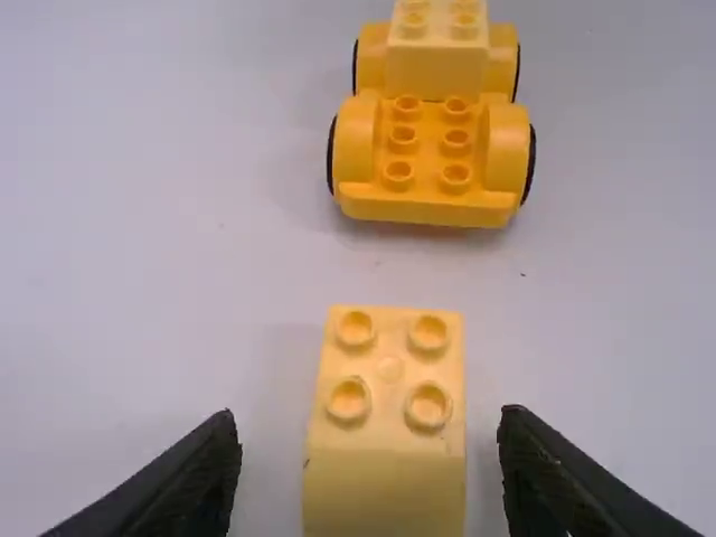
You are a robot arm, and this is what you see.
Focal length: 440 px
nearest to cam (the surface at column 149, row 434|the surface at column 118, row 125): the surface at column 149, row 434
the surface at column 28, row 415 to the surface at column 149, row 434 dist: 3.4 cm
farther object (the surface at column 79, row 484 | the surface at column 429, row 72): the surface at column 429, row 72
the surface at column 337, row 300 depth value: 12.8 cm
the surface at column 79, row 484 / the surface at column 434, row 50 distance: 15.1 cm
